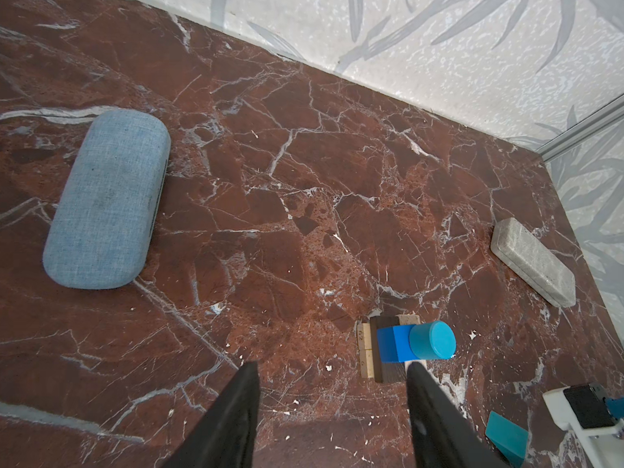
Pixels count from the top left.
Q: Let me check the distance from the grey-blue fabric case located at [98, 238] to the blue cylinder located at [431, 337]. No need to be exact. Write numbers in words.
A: twenty-eight centimetres
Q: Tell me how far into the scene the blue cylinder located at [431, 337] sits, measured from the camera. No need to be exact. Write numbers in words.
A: twenty-four centimetres
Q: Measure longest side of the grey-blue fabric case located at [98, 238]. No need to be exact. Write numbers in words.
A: sixteen centimetres
